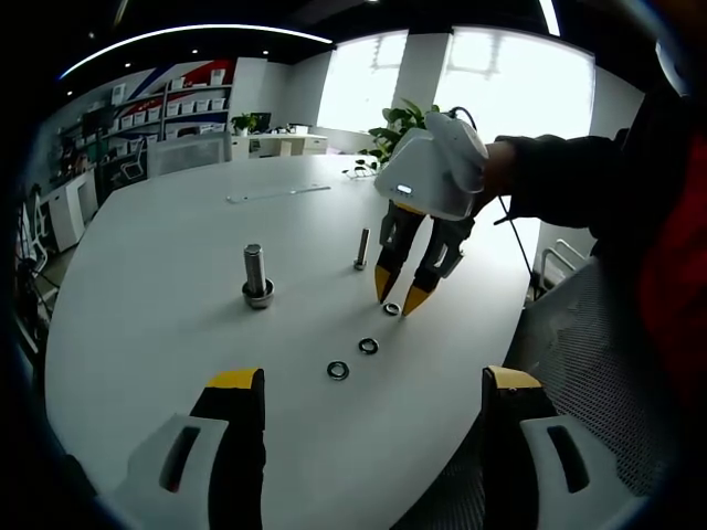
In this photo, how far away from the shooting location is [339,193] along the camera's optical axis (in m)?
0.625

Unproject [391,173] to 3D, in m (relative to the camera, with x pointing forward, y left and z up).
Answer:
(0.149, -0.019, 0.066)

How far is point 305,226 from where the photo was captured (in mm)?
418

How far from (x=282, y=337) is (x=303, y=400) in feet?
0.224

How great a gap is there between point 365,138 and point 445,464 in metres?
4.076

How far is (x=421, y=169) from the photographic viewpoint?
0.140m

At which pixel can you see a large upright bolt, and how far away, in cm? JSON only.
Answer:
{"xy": [257, 277], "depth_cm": 21.9}

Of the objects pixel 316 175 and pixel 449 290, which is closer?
pixel 449 290

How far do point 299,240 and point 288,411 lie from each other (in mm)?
277

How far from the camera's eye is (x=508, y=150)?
0.584ft

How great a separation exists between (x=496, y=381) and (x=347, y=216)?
0.447 metres

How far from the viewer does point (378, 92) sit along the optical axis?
3006 millimetres

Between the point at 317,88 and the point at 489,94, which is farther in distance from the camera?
the point at 317,88

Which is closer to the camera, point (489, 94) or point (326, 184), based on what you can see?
point (326, 184)

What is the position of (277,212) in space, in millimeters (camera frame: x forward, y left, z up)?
(453, 178, 122)

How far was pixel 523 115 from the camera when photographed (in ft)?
6.252

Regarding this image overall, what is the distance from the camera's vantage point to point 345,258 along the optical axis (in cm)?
34.8

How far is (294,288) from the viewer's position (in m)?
0.270

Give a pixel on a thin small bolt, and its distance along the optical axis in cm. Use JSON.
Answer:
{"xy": [362, 247], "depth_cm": 31.5}
